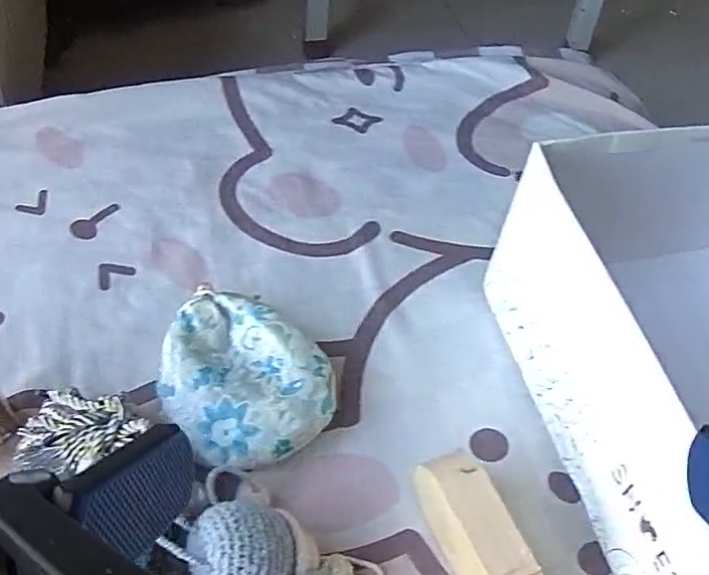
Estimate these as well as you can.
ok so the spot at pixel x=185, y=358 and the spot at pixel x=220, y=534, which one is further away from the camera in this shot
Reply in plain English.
As for the spot at pixel x=185, y=358 and the spot at pixel x=220, y=534, the farther away is the spot at pixel x=185, y=358.

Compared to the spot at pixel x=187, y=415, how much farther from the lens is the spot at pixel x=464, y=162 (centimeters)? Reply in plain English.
Along the optical axis, the spot at pixel x=464, y=162 lies beyond the spot at pixel x=187, y=415 by 16.5cm.

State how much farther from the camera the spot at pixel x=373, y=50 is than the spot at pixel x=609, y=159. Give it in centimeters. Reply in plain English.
How much farther the spot at pixel x=373, y=50 is than the spot at pixel x=609, y=159 from the camera: 51.7cm.

